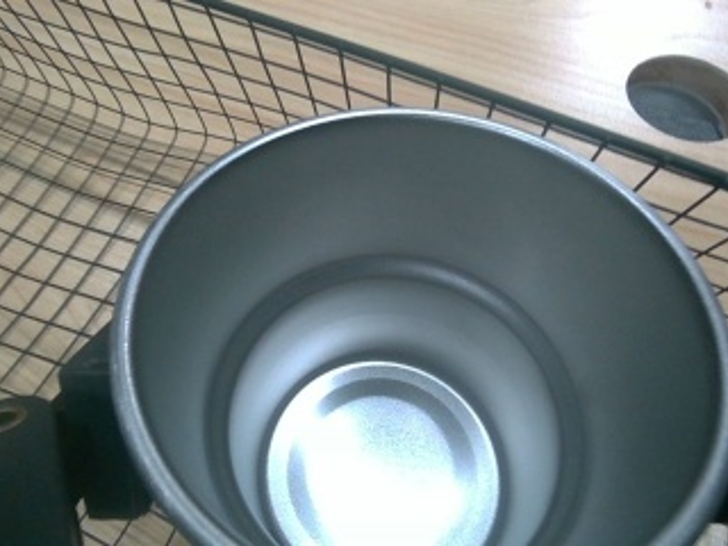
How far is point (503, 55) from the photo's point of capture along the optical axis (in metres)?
0.23

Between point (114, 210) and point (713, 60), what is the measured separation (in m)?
0.27

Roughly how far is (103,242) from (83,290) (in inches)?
0.79

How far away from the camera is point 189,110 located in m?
0.21

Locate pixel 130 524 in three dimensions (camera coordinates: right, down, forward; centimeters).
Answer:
(-6.9, 7.4, 14.3)

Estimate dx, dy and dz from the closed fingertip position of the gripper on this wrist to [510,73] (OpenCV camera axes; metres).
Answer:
(0.060, -0.095, 0.109)

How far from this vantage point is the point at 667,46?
0.23 metres

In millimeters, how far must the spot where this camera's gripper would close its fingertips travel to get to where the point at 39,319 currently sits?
134

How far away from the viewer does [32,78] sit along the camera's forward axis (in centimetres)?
21.9

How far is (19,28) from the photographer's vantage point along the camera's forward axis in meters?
0.24

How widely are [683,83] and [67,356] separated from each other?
0.28 metres

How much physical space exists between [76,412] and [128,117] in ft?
0.59

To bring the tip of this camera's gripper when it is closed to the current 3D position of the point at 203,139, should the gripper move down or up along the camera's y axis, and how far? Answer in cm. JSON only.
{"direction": "up", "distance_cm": 6.2}

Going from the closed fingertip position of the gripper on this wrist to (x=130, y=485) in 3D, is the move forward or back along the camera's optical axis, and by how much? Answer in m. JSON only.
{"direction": "back", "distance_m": 0.042}

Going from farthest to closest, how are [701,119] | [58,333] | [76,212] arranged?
[701,119] → [76,212] → [58,333]

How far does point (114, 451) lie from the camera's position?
69 mm

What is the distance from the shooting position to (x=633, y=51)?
0.749 feet

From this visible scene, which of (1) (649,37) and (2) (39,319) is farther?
(1) (649,37)

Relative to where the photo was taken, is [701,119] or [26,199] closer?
[26,199]

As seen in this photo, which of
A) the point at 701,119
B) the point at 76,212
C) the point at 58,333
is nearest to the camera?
the point at 58,333

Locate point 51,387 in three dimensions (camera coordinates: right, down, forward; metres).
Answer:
(-0.104, 0.038, 0.160)

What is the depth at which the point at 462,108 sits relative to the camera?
0.700 ft

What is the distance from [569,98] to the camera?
215 mm

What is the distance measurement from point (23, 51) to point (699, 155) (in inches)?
11.96

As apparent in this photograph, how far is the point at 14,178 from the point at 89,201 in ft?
0.12

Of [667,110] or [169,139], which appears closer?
[169,139]

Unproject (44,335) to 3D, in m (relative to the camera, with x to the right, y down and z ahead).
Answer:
(-0.112, 0.022, 0.168)
